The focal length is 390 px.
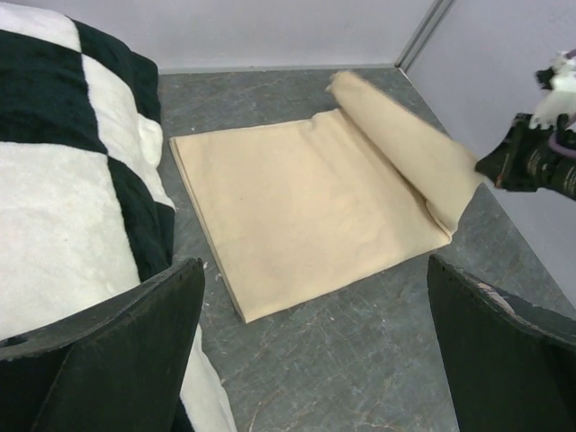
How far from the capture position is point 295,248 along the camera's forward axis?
563 mm

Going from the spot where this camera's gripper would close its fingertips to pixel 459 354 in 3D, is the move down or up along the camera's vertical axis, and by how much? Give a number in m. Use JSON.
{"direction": "down", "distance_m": 0.022}

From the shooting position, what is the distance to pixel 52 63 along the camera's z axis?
1.255 feet

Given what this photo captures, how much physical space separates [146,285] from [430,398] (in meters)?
0.503

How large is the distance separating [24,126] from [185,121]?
32.4 cm

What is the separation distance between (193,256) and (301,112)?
0.350 meters

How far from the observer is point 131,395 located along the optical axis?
0.093 m

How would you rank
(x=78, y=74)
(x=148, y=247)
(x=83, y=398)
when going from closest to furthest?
(x=83, y=398)
(x=148, y=247)
(x=78, y=74)

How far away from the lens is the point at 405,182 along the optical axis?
700 millimetres

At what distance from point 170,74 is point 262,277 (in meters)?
0.389

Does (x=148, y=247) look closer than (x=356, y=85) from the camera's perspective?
Yes

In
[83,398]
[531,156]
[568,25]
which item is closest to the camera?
[83,398]

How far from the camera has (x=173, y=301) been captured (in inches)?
4.65

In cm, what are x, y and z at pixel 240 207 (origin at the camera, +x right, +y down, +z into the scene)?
(-6.7, -1.2, 57.2)

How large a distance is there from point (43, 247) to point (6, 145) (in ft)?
0.289

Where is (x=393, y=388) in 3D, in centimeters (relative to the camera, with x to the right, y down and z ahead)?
(13.8, 22.5, 49.5)

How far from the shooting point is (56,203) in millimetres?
293

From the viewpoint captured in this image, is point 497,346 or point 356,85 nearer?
point 497,346

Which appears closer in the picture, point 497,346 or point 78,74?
point 497,346

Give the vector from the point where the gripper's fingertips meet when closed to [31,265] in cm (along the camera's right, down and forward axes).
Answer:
(-17.5, 1.3, 11.4)

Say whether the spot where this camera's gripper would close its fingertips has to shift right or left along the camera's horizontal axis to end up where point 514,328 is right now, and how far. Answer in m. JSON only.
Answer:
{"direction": "right", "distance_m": 0.038}

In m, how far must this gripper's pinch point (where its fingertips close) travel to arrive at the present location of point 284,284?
0.386

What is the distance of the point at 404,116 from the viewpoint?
2.169 ft

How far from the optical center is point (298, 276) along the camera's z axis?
0.540 m

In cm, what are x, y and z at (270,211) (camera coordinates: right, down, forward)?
(-2.5, -0.6, 58.3)

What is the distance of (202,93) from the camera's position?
0.670 metres

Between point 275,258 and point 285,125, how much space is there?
0.260m
